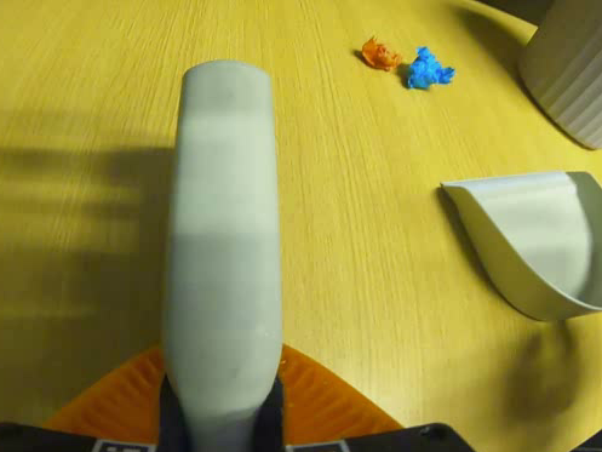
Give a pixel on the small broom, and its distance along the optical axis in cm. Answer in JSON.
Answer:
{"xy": [223, 213], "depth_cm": 11.9}

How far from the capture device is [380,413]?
0.102 meters

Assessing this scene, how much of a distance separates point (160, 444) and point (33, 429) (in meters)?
0.032

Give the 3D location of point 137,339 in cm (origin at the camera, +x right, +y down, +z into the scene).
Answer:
(-8.1, 7.0, 18.1)

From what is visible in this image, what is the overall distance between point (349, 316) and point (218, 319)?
0.431ft

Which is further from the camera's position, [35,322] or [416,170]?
[416,170]

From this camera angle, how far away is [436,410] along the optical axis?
0.703 feet

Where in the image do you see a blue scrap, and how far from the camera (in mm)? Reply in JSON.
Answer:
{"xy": [426, 72], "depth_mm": 337}

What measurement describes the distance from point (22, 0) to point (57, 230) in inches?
12.22

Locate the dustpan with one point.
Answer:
(550, 244)

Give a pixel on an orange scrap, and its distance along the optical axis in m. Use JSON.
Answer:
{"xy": [377, 53], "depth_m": 0.334}

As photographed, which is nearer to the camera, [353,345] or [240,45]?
[353,345]

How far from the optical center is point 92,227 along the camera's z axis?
0.197 m

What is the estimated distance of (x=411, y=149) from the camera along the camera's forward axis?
0.304 metres

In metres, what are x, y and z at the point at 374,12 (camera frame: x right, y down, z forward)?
(0.105, -0.285, 0.402)

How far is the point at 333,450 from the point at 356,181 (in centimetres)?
21.7

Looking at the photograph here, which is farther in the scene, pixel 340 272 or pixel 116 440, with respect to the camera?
pixel 340 272

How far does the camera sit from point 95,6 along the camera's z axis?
27.8 cm

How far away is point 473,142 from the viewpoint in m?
0.338

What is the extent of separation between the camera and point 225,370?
105 millimetres

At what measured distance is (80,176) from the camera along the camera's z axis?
0.206 m
